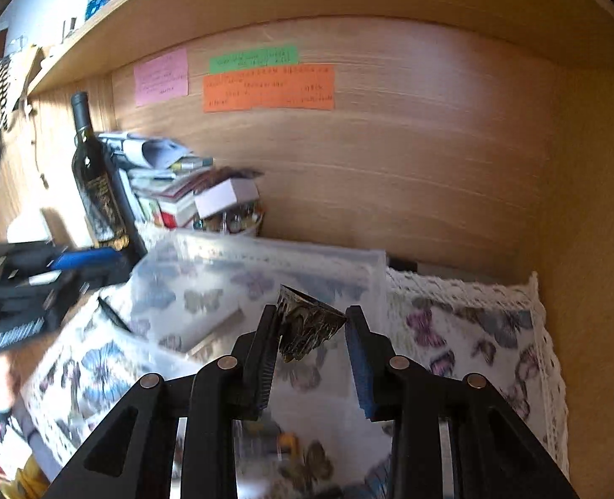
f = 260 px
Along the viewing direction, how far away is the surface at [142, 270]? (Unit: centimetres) 33.0 cm
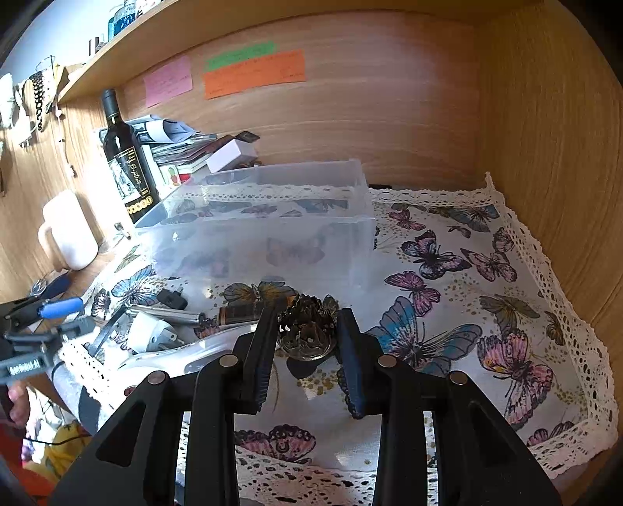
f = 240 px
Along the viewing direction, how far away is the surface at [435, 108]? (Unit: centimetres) 30.6 cm
